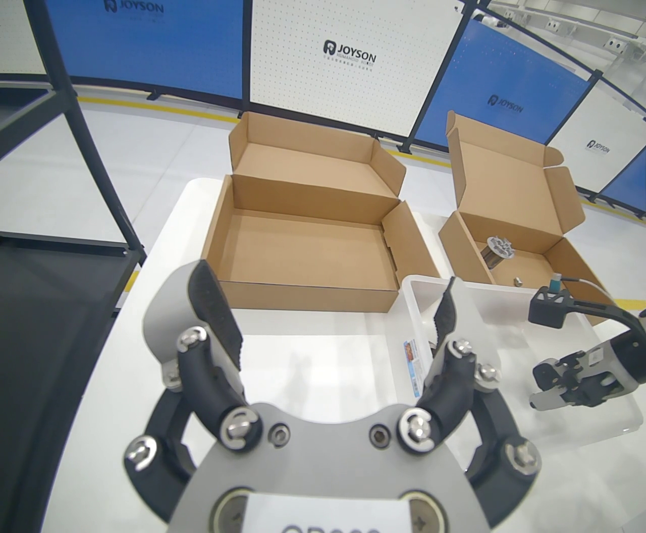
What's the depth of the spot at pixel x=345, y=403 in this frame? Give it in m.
~0.281 m
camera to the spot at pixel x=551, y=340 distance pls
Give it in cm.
~41.9 cm
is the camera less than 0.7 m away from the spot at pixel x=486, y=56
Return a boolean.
false
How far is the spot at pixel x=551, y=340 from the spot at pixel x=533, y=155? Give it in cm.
~48.2 cm
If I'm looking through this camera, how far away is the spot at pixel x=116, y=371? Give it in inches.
~9.9 in
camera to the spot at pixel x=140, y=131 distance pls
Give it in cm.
~153.0 cm
